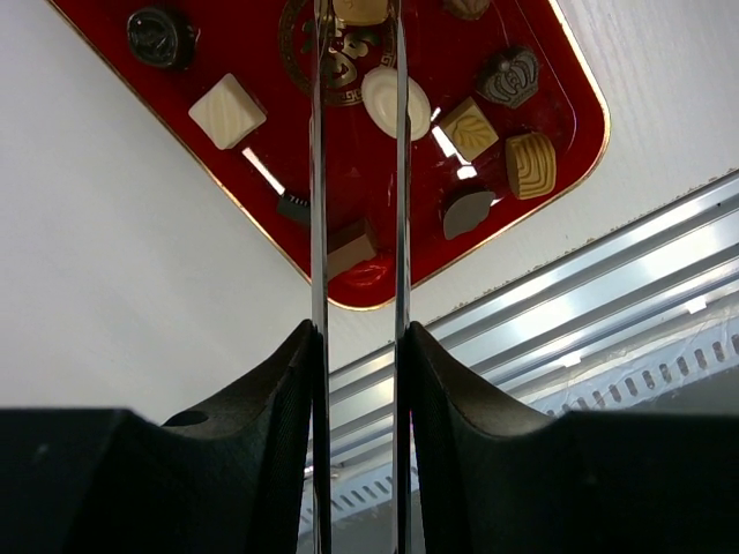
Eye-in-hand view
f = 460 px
distant one of the spot at pixel (259, 281), the spot at pixel (527, 137):
spot at pixel (259, 281)
the spot at pixel (510, 179) observed depth (centimetres):
22.3
the spot at pixel (627, 262) distance to camera (centimetres):
25.9
the spot at pixel (154, 124) distance to camera (centimetres):
22.9
the spot at pixel (8, 152) z-depth (centimetres):
23.8
